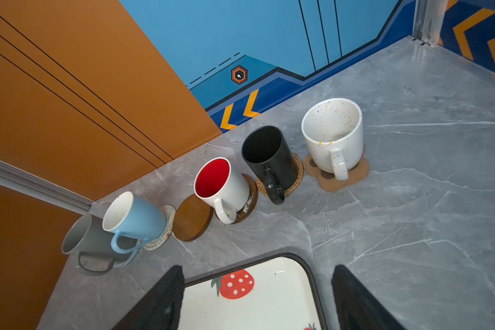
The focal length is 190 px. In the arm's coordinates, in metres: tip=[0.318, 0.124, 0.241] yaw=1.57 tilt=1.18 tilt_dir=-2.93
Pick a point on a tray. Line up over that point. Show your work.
Tray: pixel (266, 308)
Going straight down, the gripper lands at: (334, 305)
Offset right in the image ≈ -0.100 m
Offset up in the image ≈ 0.001 m
Image right, in the arm's axes = (cos(yaw), sin(yaw)) = (cos(1.57), sin(1.57)) = (0.001, 1.000)
Image up, in the arm's axes = (-sin(yaw), cos(yaw)) = (-1.000, 0.001)
Move = offset right * image right + offset up * image up = -0.100 * (0.001, 1.000) + 0.001 * (-1.000, 0.001) = (-0.001, -0.100) m
New position = tip + move = (0.318, 0.124) + (-0.001, -0.100) = (0.317, 0.024) m
Distance to move = sqrt((-0.001)^2 + (-0.100)^2) = 0.100 m
Lined up already (within 0.02 m)? 0.100 >= 0.02, so no
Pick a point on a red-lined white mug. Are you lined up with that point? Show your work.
Red-lined white mug: pixel (214, 175)
Going straight down, the gripper lands at: (334, 305)
Offset right in the image ≈ -0.181 m
Offset up in the image ≈ 0.214 m
Image right, in the arm's axes = (cos(yaw), sin(yaw)) = (cos(1.57), sin(1.57)) = (0.001, 1.000)
Image up, in the arm's axes = (-sin(yaw), cos(yaw)) = (-1.000, 0.001)
Move = offset right * image right + offset up * image up = -0.181 * (0.001, 1.000) + 0.214 * (-1.000, 0.001) = (-0.214, -0.181) m
New position = tip + move = (0.318, 0.124) + (-0.214, -0.181) = (0.104, -0.057) m
Distance to move = sqrt((-0.214)^2 + (-0.181)^2) = 0.280 m
Lined up (within 0.02 m)? 0.280 >= 0.02, so no
